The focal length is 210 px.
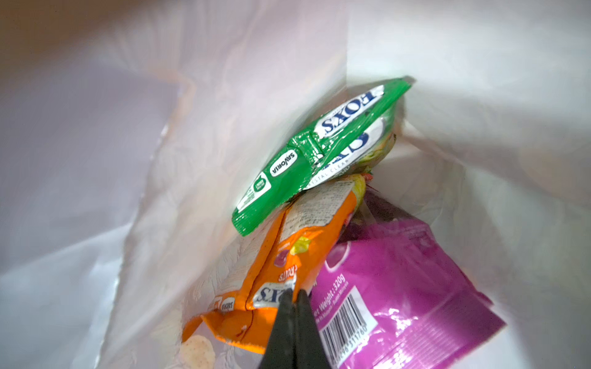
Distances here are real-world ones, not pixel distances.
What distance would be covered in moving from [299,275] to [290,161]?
73mm

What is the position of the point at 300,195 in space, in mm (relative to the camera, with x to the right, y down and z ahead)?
(5, 9, 163)

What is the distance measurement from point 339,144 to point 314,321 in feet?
0.330

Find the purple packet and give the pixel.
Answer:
(399, 288)

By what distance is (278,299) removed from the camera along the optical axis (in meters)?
0.111

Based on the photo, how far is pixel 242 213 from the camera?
0.164 m

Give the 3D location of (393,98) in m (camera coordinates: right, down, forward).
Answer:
(0.060, -0.047, 0.124)

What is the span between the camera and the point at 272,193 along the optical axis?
15.5 cm

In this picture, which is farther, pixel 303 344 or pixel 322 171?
pixel 322 171

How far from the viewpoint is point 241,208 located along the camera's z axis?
0.166m

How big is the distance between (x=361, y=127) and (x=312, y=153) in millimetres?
36

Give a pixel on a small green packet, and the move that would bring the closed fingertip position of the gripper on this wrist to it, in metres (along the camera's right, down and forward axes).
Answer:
[319, 152], offset (0.017, -0.070, 0.051)

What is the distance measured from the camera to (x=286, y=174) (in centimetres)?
15.2

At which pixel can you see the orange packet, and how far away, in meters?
(271,280), 0.122 meters

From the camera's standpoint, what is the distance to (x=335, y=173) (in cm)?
15.4

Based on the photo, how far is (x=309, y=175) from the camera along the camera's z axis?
0.151 metres

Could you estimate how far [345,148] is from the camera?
143 mm
